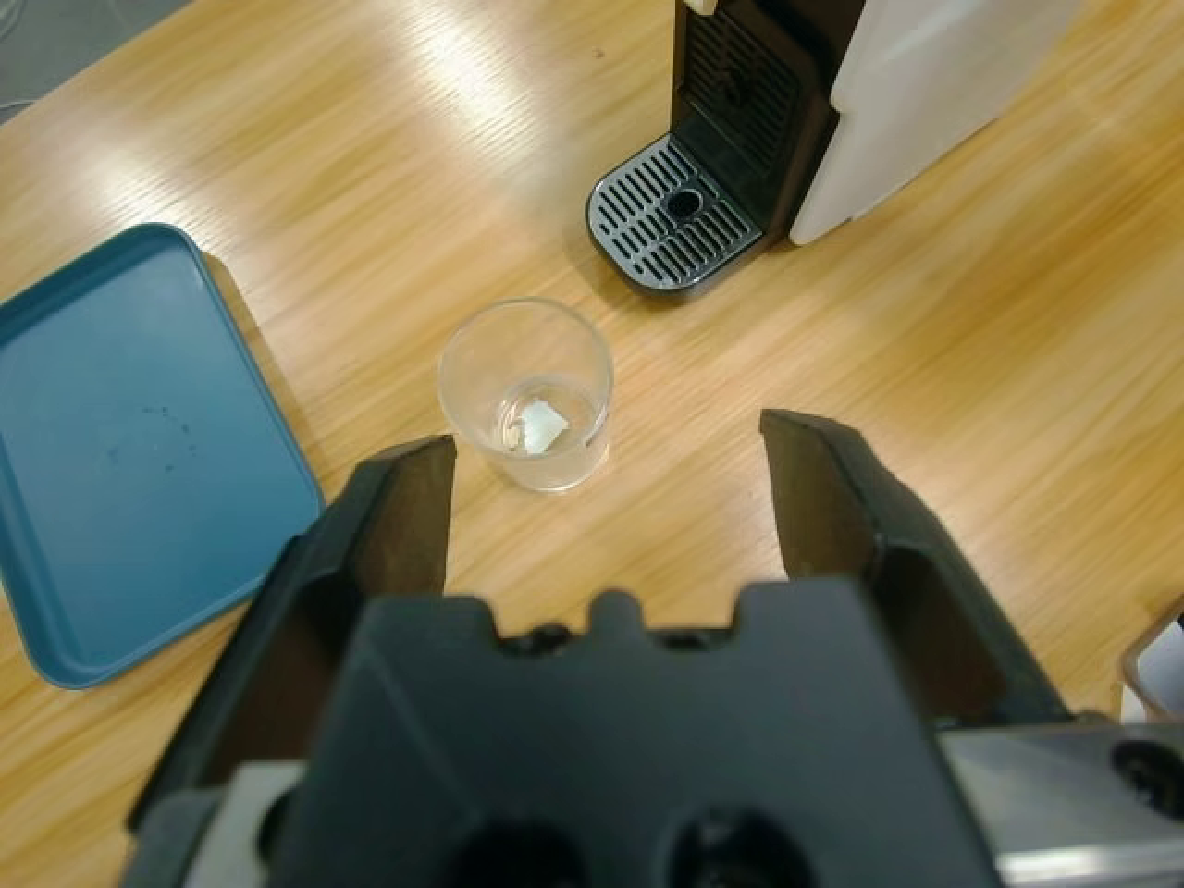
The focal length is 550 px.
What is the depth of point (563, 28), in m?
0.357
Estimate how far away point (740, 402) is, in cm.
30.3
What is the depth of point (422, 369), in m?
0.312
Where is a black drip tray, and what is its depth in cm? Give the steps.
Position in the image: (668, 226)
Edges: (617, 168), (711, 273)
Size in pixels = sqrt((711 - 617)^2 + (273 - 168)^2) = 141 px
Actual size: about 8.1 cm
Distance from the camera = focal length * actual size / size in pixels = 550 * 8.1 / 141 = 31.6 cm
